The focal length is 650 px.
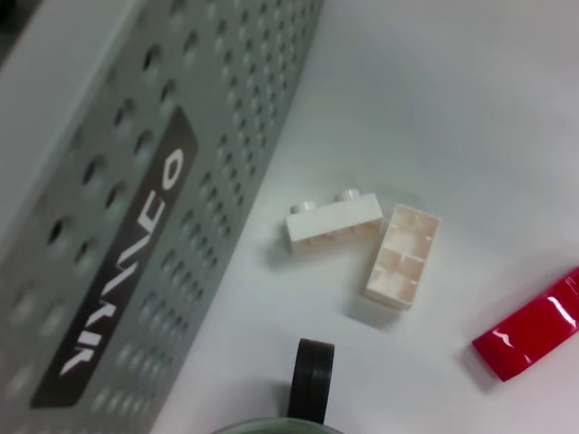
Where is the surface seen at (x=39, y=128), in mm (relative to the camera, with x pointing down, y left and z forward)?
(-10, 27, 69)

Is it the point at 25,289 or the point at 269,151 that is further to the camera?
the point at 269,151

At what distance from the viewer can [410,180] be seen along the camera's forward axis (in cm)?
23.2

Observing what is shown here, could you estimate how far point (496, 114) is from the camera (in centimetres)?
23.9

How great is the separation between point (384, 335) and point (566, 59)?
12.5cm

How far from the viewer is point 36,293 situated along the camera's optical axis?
0.092 m

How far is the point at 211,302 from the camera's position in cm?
21.1

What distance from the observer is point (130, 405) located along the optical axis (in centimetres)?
16.3

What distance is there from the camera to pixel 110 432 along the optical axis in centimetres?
15.5

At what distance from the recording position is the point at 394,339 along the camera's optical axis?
0.702ft

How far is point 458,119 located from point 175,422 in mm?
144

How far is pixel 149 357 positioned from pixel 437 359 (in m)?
0.097

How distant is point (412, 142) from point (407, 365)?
0.079m

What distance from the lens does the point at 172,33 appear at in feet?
0.346

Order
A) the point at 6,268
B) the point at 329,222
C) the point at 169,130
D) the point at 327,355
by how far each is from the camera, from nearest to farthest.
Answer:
the point at 6,268 → the point at 169,130 → the point at 327,355 → the point at 329,222

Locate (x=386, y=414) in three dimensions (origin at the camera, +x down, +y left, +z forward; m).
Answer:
(0.062, -0.031, 0.207)

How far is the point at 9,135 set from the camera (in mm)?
69

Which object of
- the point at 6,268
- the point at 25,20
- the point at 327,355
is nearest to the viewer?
the point at 6,268

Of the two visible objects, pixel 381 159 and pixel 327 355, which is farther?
pixel 381 159

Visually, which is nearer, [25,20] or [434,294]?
[434,294]

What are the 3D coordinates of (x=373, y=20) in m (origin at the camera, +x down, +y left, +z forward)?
(-0.076, -0.032, 0.253)

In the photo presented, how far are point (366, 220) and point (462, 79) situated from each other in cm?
7.1
